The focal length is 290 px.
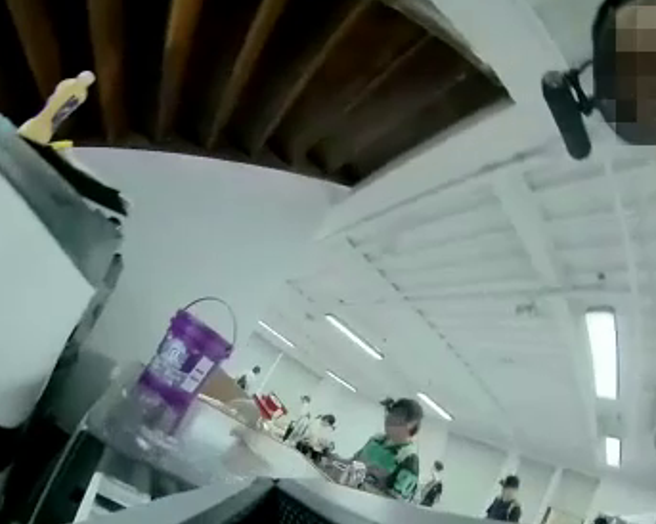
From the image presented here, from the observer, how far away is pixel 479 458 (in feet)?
14.729

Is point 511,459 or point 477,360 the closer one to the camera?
point 477,360

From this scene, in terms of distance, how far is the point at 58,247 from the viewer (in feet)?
1.022

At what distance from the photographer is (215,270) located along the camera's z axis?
163.8 cm

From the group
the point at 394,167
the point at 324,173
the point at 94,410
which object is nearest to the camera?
the point at 94,410

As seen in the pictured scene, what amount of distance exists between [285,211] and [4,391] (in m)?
1.788

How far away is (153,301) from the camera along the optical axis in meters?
1.419

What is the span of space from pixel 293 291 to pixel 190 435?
414.1cm

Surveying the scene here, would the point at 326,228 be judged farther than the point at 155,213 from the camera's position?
Yes

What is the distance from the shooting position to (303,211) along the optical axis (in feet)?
6.613

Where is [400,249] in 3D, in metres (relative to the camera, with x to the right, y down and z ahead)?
(0.650, -0.120, 2.679)

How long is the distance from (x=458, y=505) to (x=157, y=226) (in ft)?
20.096

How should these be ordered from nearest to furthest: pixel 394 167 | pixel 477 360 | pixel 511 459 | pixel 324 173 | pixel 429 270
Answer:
pixel 394 167 < pixel 324 173 < pixel 429 270 < pixel 477 360 < pixel 511 459

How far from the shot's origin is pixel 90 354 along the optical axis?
1.139 metres

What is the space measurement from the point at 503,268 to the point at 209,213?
2133 mm

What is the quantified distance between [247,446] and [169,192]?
149.6 cm

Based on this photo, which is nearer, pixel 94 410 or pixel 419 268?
pixel 94 410

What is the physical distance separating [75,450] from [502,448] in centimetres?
632.3

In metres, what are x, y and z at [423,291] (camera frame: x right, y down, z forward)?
(0.979, 0.278, 2.982)

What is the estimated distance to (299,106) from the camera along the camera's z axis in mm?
1515

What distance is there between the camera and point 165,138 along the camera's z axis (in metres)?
1.522

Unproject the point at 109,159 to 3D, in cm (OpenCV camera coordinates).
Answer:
(-116.2, -64.2, 135.6)

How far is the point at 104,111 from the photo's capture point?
1.129 meters
